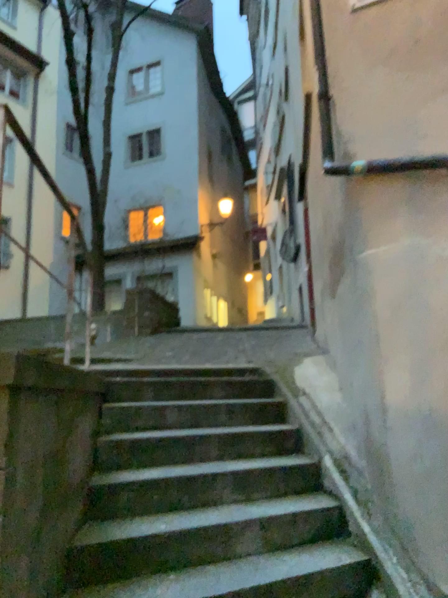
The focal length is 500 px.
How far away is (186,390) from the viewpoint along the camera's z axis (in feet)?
12.7

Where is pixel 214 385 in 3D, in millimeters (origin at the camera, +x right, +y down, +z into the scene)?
(-68, 751, 4039)

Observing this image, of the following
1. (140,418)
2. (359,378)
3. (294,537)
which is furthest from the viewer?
(140,418)

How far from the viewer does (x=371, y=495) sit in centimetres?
272

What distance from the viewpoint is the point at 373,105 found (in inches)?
112

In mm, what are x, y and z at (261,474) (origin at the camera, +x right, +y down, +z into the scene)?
(227, 1075, 2955)

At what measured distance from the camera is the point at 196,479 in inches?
110

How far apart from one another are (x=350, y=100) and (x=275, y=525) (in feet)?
7.92

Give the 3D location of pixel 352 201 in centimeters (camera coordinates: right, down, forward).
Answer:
(77, -55, 298)

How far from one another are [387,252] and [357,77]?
3.54 feet

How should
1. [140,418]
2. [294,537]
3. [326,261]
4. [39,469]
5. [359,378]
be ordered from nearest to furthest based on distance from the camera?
[39,469], [294,537], [359,378], [140,418], [326,261]

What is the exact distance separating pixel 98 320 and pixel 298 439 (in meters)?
1.79

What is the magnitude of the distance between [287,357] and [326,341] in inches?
15.5

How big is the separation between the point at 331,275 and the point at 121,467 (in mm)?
2178

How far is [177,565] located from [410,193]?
7.08 ft

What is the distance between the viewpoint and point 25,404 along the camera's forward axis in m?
1.55

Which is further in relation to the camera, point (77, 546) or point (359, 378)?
point (359, 378)

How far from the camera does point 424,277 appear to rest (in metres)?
2.49

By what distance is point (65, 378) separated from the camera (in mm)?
1979

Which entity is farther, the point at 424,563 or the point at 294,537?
the point at 294,537

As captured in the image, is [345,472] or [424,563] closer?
[424,563]

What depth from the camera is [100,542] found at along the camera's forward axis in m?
2.16

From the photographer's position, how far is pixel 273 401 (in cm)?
381
